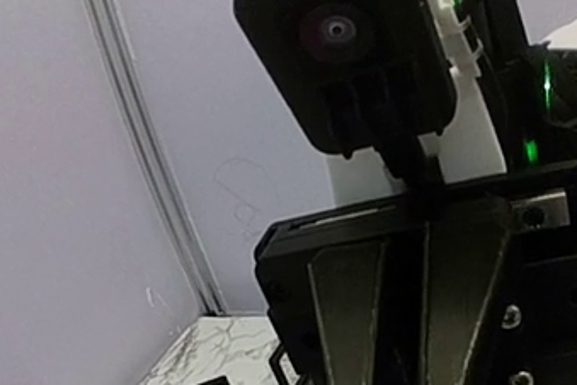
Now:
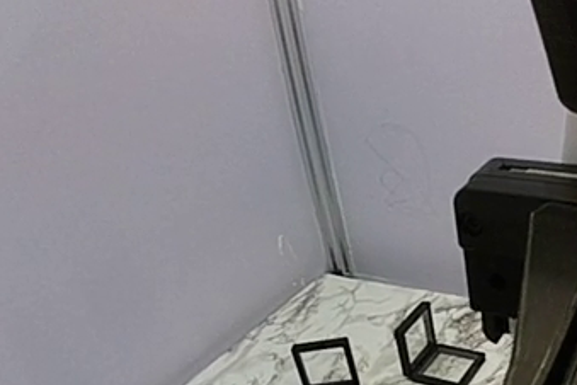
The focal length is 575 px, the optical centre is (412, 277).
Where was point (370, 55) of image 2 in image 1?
[205, 93]
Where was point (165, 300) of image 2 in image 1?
[47, 371]
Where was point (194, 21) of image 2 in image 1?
[31, 87]
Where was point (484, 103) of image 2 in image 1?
hidden
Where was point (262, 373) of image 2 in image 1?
out of view
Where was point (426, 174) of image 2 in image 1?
[277, 202]
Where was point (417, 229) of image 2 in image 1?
hidden
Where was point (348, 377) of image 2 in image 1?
out of view
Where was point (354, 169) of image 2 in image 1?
[209, 209]
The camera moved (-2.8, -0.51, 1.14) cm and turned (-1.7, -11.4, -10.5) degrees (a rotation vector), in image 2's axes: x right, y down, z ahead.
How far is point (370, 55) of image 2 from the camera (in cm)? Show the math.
In image 1: (205, 93)
Lens distortion: too large to triangulate
Depth ≈ 80.5 cm
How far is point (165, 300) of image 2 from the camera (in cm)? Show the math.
In image 1: (47, 371)
Lens distortion: too large to triangulate
Depth ≈ 74.4 cm
